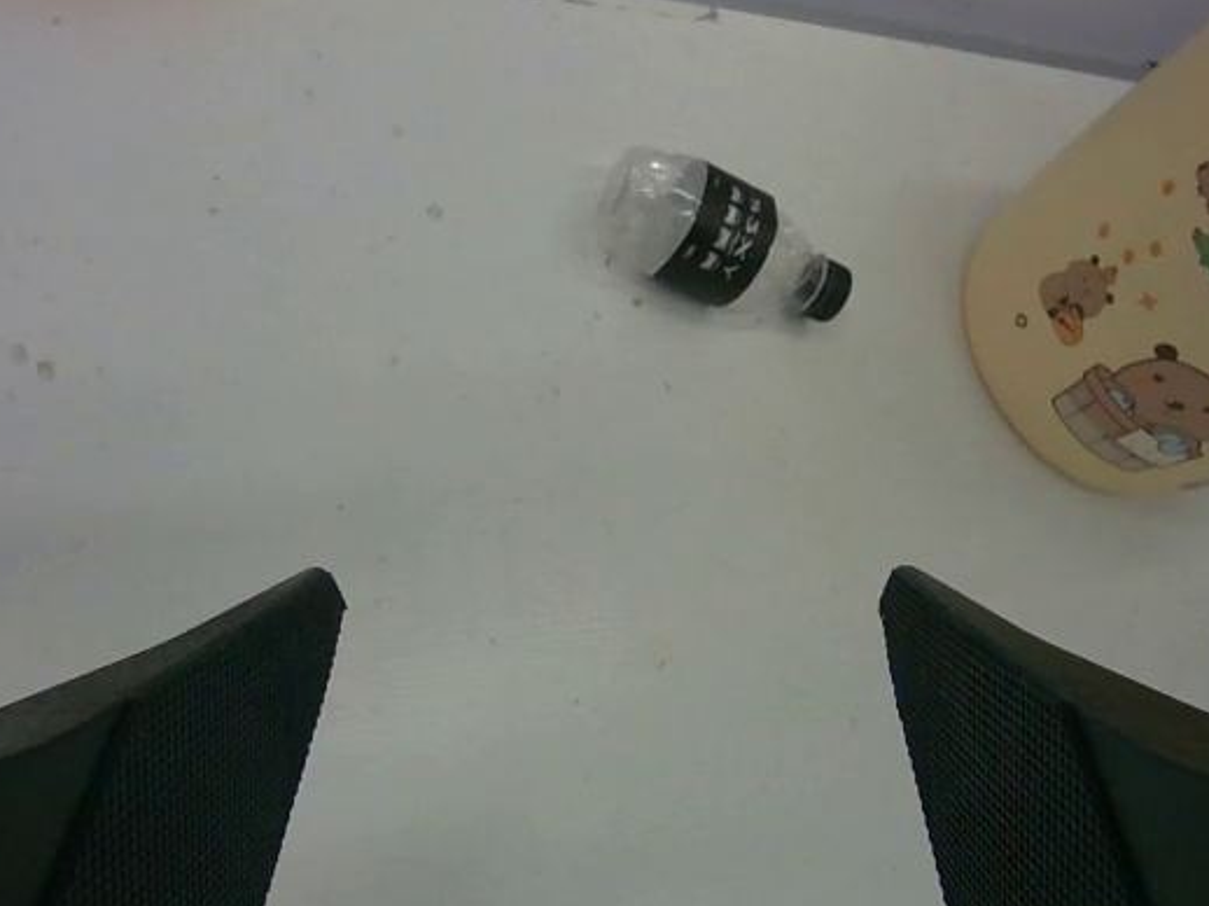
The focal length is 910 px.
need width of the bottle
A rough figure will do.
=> about 60 mm
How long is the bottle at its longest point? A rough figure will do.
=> about 136 mm
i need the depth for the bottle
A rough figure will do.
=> about 426 mm
